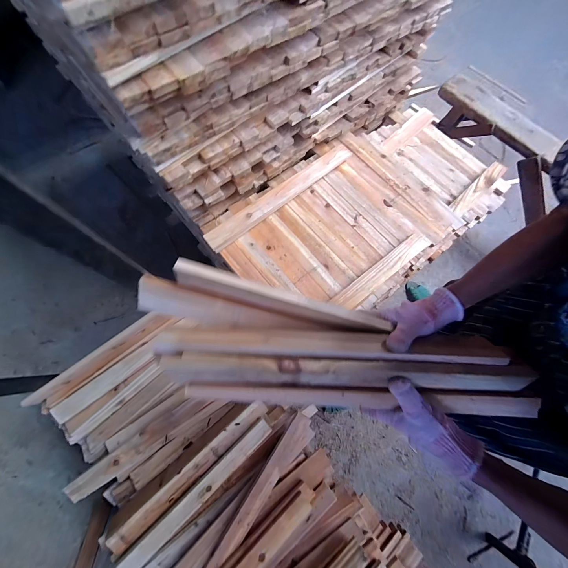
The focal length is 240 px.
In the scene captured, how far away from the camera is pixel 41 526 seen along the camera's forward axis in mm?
851

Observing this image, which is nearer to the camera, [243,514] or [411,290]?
[243,514]

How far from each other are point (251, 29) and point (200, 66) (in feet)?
0.454

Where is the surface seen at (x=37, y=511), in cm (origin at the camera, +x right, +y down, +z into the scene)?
(-87.3, 80.7, 86.4)

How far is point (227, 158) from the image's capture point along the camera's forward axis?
24.56 inches

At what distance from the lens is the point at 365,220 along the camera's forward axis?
753mm

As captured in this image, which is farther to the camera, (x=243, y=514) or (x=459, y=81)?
(x=459, y=81)

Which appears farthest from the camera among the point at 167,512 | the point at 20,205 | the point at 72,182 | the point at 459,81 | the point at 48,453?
the point at 72,182

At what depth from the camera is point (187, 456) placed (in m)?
0.713

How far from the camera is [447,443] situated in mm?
317

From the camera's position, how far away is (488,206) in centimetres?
85.3

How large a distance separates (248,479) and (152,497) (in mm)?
248

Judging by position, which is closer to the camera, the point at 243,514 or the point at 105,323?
the point at 243,514

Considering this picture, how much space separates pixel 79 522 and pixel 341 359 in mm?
1205

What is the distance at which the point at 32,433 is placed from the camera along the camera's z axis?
0.935 metres

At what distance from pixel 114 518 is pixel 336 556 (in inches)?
22.83

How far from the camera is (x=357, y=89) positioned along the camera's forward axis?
2.476 feet

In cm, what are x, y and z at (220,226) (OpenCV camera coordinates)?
(-18.0, -16.5, 69.3)

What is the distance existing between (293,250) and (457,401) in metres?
0.501

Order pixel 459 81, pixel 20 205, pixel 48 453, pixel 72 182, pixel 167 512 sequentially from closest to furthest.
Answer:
1. pixel 20 205
2. pixel 167 512
3. pixel 48 453
4. pixel 459 81
5. pixel 72 182

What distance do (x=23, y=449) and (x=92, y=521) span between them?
37.2cm

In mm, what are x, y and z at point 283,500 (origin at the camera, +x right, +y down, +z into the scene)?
(-1, 604, 679)

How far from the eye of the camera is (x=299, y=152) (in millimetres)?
776
